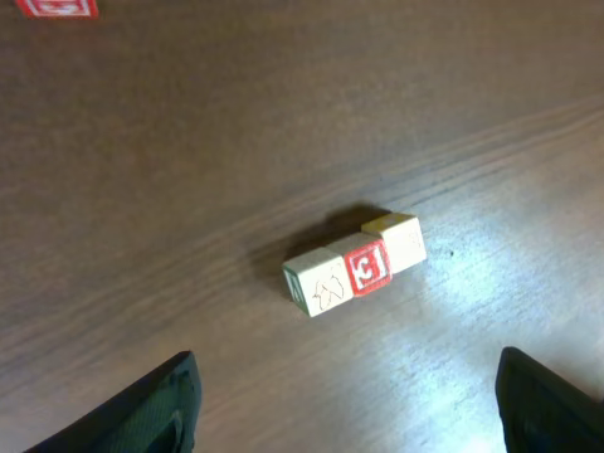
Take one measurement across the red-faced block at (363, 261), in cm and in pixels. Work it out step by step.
Physical size ~ 2.8 cm
Edge pixels: (348, 270), (385, 249)
Apparent size = sqrt((385 - 348)**2 + (270 - 249)**2) = 43 px
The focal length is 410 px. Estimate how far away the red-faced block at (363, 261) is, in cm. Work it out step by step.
Distance from the camera = focal length * physical size / apparent size = 410 * 2.8 / 43 = 26.7 cm
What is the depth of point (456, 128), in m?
0.32
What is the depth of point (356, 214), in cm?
28.5
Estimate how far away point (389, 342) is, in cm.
31.1
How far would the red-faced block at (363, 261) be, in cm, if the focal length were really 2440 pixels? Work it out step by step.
Distance from the camera = focal length * physical size / apparent size = 2440 * 2.8 / 43 = 158.9 cm
